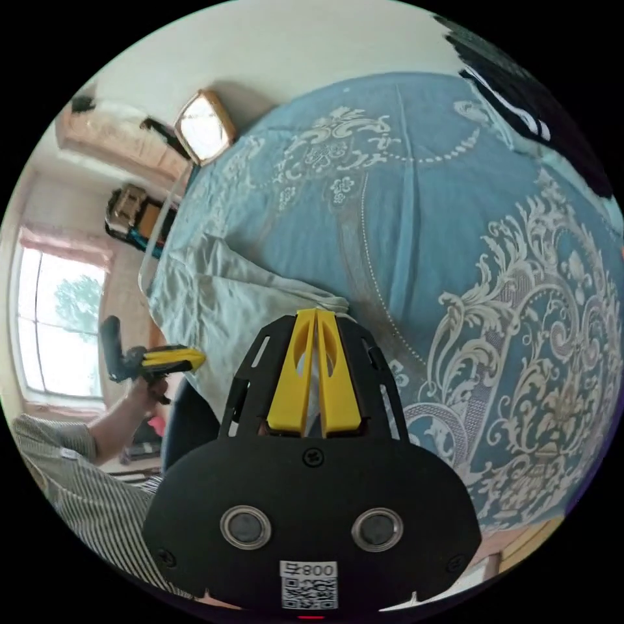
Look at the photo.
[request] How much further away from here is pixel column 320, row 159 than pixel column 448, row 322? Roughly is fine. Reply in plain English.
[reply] The gap is 12 cm.
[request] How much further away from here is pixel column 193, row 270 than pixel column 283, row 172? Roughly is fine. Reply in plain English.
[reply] The gap is 6 cm.
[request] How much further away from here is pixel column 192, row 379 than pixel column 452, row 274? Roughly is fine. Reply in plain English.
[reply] The gap is 19 cm.
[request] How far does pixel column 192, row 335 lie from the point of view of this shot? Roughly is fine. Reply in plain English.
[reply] Close to 37 cm.
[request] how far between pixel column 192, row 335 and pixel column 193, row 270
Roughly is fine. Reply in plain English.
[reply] It's about 16 cm.
